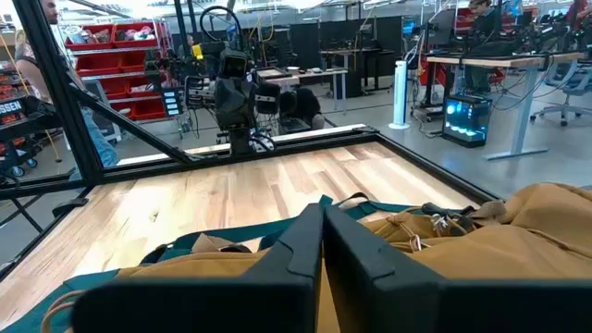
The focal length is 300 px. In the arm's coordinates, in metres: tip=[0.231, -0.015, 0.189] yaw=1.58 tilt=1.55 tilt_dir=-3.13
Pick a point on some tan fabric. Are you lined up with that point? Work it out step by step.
Tan fabric: pixel (518, 230)
Going straight down, the gripper lands: below the image
Error right in the image ≈ 0.165 m
Error up in the image ≈ 0.115 m
Image right, in the arm's axes = (cos(yaw), sin(yaw)) = (cos(1.58), sin(1.58)) = (-0.009, 1.000)
Image up, in the arm's axes = (-sin(yaw), cos(yaw)) = (-1.000, -0.009)
Move = error right × image right + error up × image up = 0.165 × (-0.009, 1.000) + 0.115 × (-1.000, -0.009) = (-0.116, 0.164) m
Target = tip + move = (0.231, -0.015) + (-0.116, 0.164) = (0.115, 0.149) m
Length of the move = √((-0.116)² + 0.164²) = 0.201 m
Lined up (within 0.02 m)? 0.201 ≥ 0.02, so no
